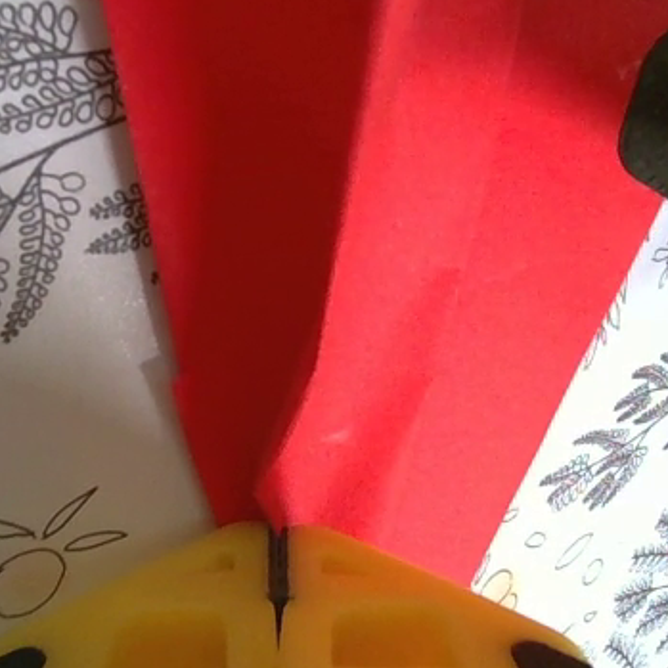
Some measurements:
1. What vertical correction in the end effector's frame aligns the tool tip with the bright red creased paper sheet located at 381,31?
up 0.062 m
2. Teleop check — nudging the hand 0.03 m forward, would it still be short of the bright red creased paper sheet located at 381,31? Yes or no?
no
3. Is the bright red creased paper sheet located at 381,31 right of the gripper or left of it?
right
